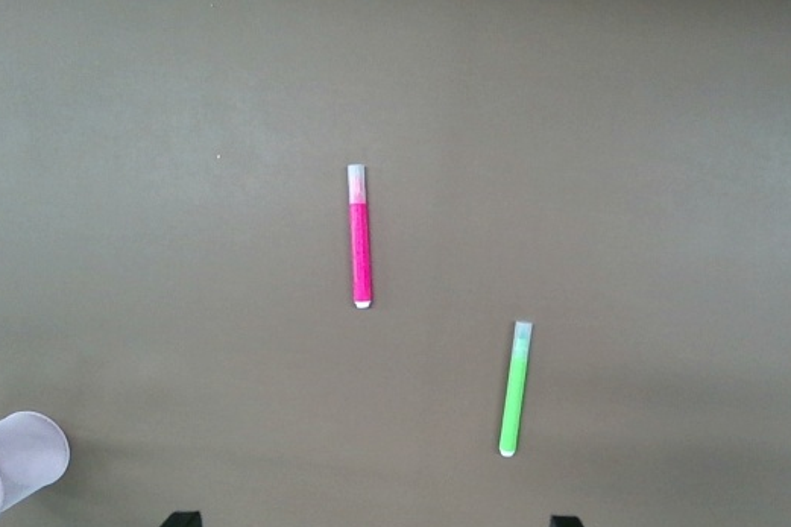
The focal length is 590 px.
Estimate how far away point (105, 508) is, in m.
0.617
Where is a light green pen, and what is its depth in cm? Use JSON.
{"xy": [524, 328], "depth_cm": 55.7}
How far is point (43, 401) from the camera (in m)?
0.603
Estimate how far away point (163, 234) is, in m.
0.570
